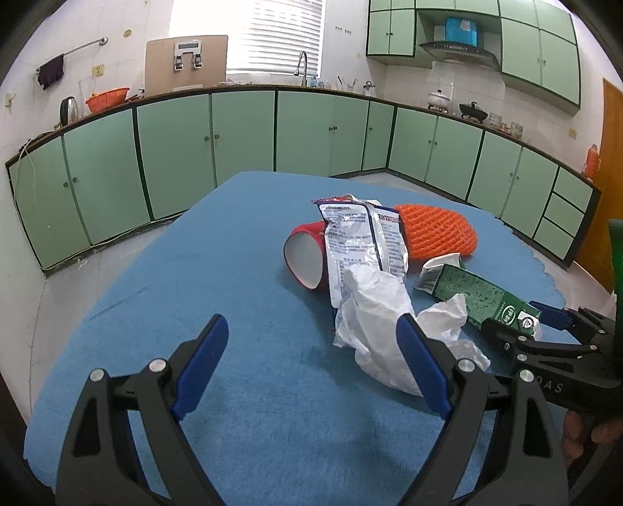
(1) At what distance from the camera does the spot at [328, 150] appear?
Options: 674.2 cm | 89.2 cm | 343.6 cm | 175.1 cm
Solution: 175.1 cm
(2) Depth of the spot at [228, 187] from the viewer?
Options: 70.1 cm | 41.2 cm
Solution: 41.2 cm
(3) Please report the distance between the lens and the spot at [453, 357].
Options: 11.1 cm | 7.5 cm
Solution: 7.5 cm
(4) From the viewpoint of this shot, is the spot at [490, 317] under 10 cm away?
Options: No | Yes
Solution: No
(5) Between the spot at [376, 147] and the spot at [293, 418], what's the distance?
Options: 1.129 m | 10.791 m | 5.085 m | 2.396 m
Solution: 2.396 m
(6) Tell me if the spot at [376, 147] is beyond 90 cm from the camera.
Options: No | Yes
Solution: Yes
